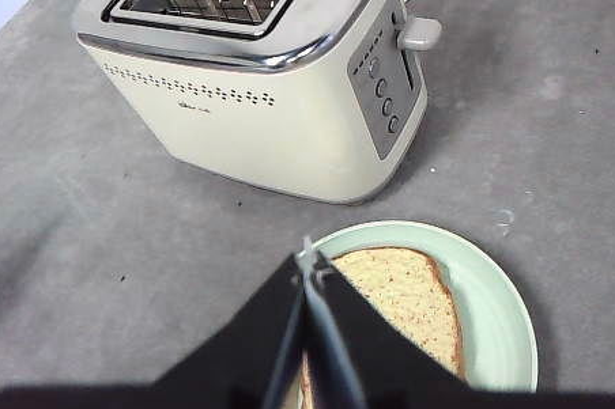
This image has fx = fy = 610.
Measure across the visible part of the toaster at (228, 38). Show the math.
Real size ≈ 28.5 cm
Endpoints: (76, 8), (422, 77)
Size in the image = √((422 − 76)² + (77 − 8)²) = 353 px
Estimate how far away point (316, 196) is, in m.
0.509
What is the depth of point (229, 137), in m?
0.487
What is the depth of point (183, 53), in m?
0.421
